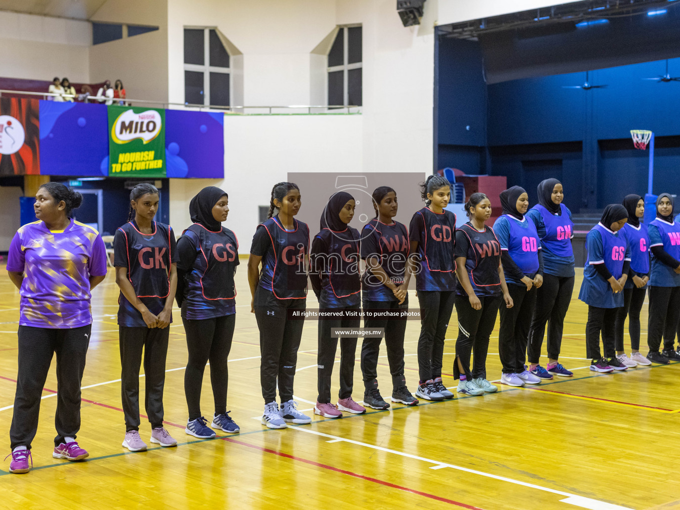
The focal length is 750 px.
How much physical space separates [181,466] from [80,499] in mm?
717

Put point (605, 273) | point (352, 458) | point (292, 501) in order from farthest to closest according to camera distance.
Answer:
point (605, 273), point (352, 458), point (292, 501)

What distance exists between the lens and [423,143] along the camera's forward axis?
78.2 ft

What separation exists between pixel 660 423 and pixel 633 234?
2657 millimetres

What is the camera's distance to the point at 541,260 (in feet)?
23.2

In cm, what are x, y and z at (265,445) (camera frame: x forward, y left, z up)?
(513, 51, -129)

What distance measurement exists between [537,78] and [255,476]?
878 inches

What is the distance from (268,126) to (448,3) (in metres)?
7.23

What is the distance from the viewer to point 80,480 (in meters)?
4.35

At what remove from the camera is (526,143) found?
24.9 meters

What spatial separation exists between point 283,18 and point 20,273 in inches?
909

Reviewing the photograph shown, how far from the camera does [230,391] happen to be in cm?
691

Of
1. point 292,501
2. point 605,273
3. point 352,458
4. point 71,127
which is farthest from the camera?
point 71,127

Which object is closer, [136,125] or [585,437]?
[585,437]

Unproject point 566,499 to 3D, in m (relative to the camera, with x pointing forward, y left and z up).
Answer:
(4.01, -1.21, -1.31)

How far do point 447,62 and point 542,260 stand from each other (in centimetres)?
1774

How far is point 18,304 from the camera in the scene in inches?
555

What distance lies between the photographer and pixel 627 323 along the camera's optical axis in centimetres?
1145

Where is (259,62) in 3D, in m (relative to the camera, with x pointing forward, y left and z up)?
(26.19, 2.78, 6.67)

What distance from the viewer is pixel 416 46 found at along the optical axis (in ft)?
77.5

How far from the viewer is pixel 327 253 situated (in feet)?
18.6

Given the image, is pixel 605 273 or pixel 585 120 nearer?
pixel 605 273

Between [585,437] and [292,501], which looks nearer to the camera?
[292,501]
